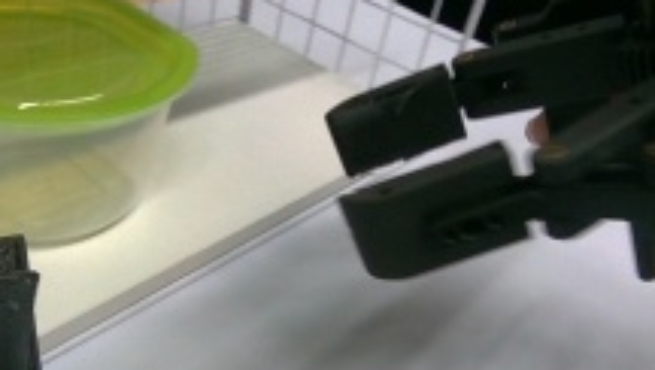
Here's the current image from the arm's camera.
Query: Which object, pixel <235, 307> or pixel <280, 83>, has more distance to the camera?
Result: pixel <280, 83>
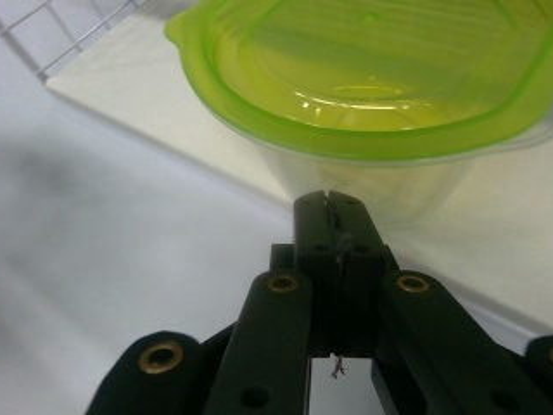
Query: Which object, pixel <244, 263> or pixel <16, 191>, has more distance to the camera?
Result: pixel <16, 191>
